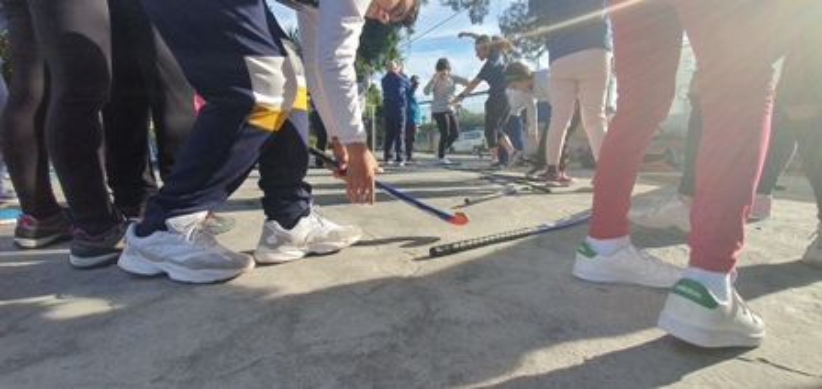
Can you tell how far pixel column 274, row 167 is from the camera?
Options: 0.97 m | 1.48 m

1.48 m

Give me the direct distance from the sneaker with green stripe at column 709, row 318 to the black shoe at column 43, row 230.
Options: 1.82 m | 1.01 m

1.82 m

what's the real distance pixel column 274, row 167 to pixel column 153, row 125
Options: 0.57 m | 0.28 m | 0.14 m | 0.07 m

0.57 m

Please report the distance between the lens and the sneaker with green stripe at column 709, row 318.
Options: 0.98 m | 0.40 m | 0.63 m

0.98 m

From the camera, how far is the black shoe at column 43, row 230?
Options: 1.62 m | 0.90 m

1.62 m

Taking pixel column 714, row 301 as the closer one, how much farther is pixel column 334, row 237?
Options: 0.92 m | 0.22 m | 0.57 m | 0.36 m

0.57 m

